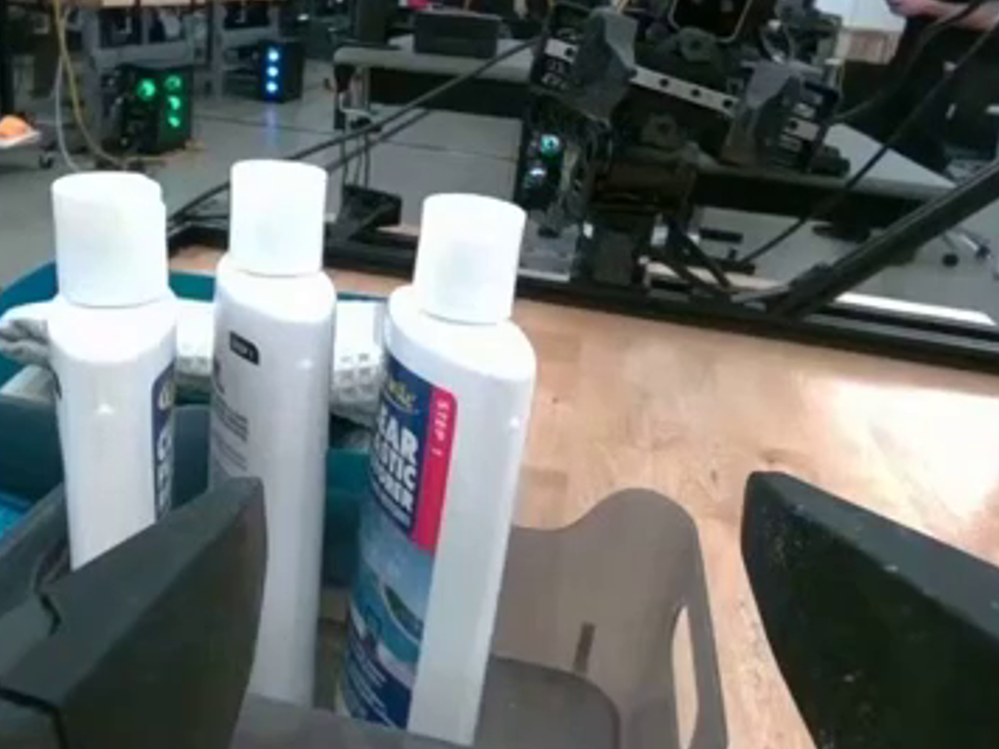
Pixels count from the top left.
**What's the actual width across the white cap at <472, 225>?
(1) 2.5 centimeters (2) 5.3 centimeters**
(1) 2.5 centimeters

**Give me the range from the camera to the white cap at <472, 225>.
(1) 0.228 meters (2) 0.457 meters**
(1) 0.228 meters

